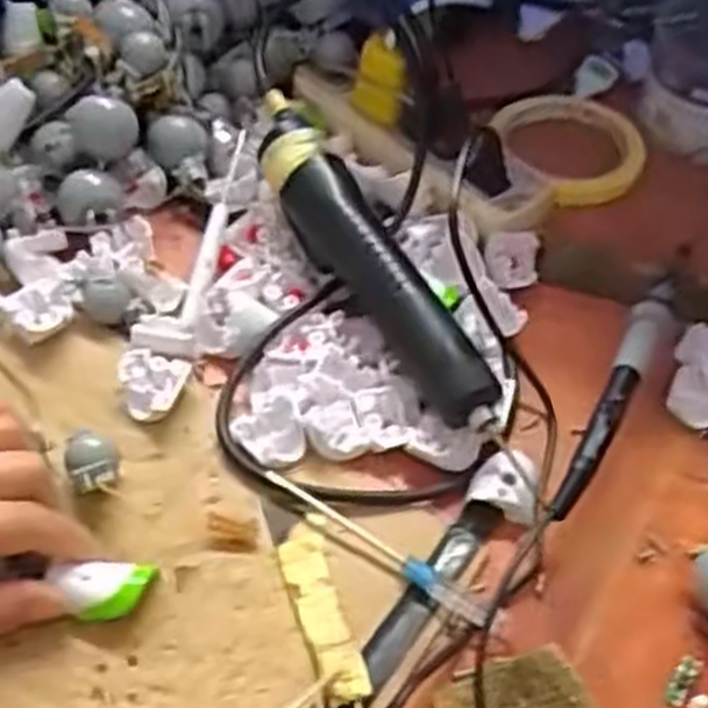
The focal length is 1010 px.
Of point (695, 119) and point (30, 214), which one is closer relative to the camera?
point (30, 214)

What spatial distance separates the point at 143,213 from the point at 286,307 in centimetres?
12.1

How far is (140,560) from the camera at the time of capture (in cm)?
45.1

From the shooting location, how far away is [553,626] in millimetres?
433

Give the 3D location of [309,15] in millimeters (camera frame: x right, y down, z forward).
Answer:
(-27, -205, 624)

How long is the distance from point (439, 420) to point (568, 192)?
21.0cm

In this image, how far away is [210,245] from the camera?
1.861 feet

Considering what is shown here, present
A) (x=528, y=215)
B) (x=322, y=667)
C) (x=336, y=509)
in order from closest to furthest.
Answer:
(x=322, y=667), (x=336, y=509), (x=528, y=215)

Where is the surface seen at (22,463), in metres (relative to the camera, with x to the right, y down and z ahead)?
(-0.139, 0.046, 0.428)

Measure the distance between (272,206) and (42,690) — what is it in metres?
0.291

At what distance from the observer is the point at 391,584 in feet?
1.441

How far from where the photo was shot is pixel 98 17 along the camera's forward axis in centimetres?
63.8

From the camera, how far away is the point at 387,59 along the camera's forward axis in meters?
0.594

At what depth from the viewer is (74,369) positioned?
0.522 meters

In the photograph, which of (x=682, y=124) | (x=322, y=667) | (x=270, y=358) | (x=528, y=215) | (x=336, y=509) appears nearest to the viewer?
(x=322, y=667)

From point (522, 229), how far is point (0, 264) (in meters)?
0.291

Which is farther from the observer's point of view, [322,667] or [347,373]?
[347,373]

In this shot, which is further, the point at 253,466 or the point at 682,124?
the point at 682,124

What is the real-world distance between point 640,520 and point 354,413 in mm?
147

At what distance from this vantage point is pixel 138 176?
1.965 ft

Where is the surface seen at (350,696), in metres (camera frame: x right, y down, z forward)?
(-0.001, 0.138, 0.404)

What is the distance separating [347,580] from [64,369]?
18.9 cm

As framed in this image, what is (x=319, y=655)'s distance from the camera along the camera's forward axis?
0.416 m
